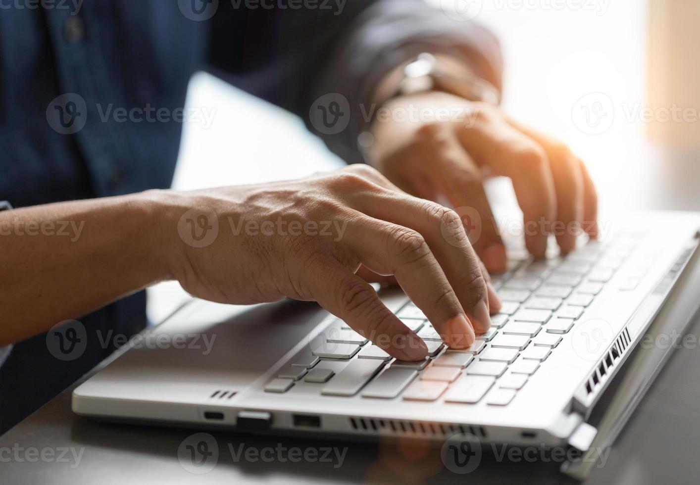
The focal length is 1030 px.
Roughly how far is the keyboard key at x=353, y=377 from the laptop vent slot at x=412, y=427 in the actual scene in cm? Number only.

4.9

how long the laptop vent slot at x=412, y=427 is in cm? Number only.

5.6

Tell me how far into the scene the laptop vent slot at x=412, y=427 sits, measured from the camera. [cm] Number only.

42.8

